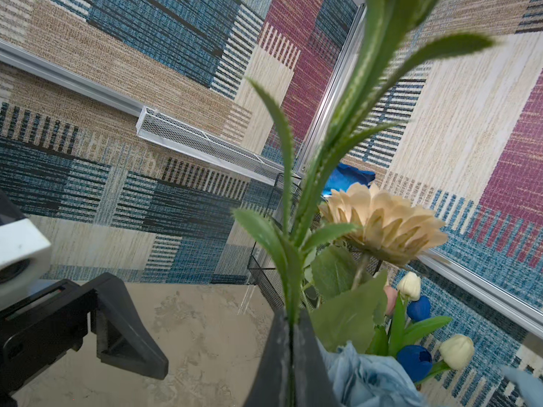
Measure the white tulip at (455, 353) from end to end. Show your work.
Actual size ≈ 4.3 cm
Edge pixels: (444, 360), (473, 343)
Size in pixels = sqrt((473 - 444)^2 + (360 - 343)^2) = 34 px
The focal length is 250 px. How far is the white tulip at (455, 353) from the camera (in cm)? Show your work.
Depth = focal length * actual size / size in pixels = 250 * 4.3 / 34 = 31.6 cm
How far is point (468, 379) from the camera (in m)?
0.425
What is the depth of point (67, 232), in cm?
57.7
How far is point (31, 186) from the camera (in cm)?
51.7
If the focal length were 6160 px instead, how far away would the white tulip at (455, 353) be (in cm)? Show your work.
Depth = focal length * actual size / size in pixels = 6160 * 4.3 / 34 = 779.1 cm
